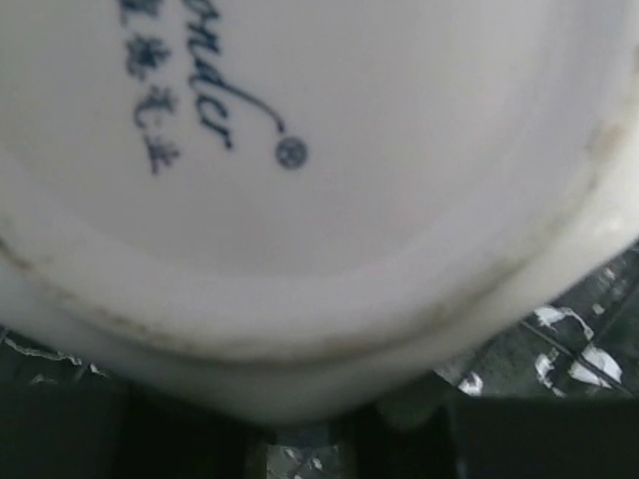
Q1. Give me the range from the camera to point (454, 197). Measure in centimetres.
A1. 6.1 centimetres

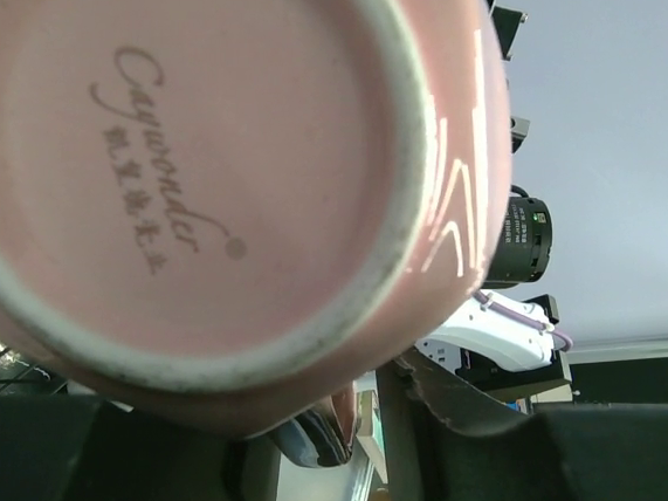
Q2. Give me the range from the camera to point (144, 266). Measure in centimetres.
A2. 4.6 centimetres

